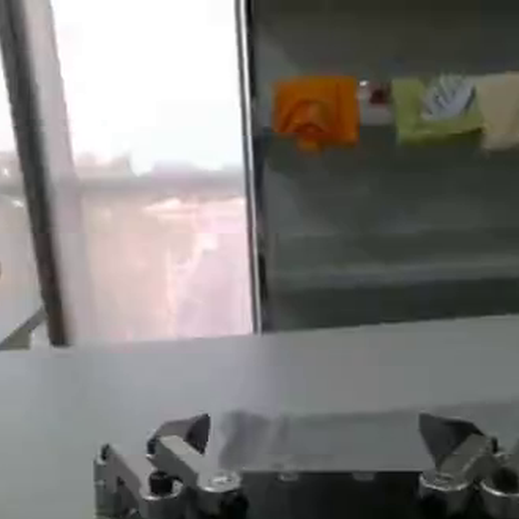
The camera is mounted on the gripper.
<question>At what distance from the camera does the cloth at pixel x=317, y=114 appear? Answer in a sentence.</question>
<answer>The cloth at pixel x=317, y=114 sits 1095 millimetres from the camera.</answer>
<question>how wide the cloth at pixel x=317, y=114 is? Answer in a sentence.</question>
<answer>The real-world width of the cloth at pixel x=317, y=114 is close to 183 millimetres.</answer>
